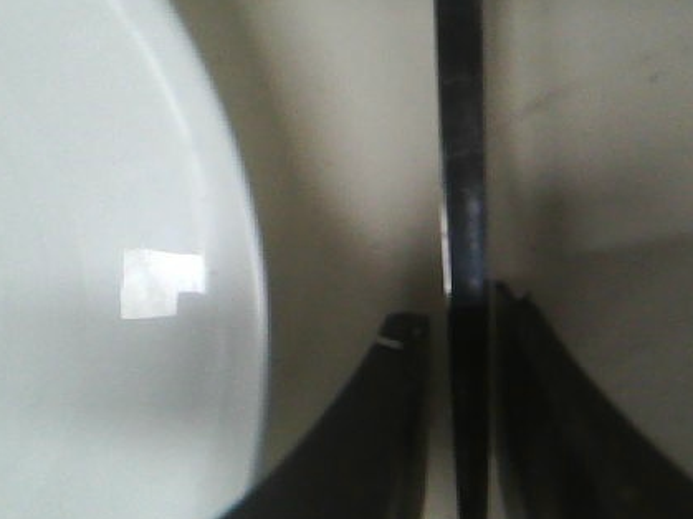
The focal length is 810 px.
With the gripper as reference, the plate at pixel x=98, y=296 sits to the left.
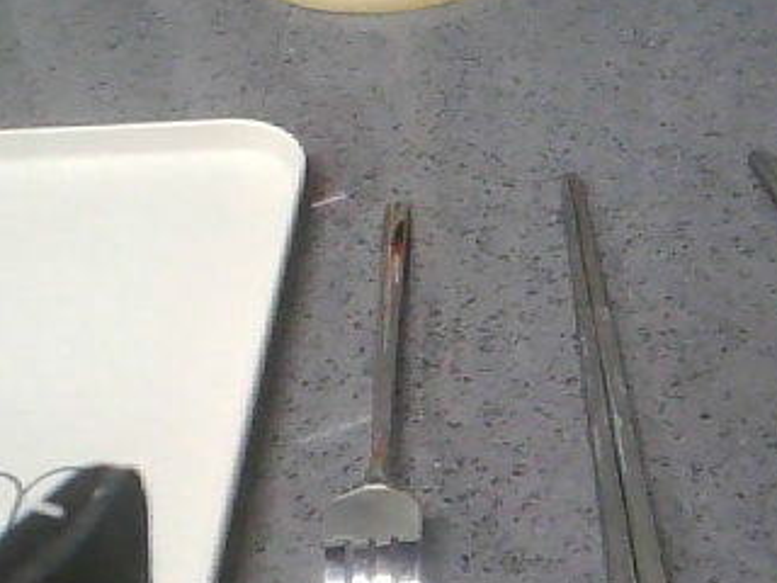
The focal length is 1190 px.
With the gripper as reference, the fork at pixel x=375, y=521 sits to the left.
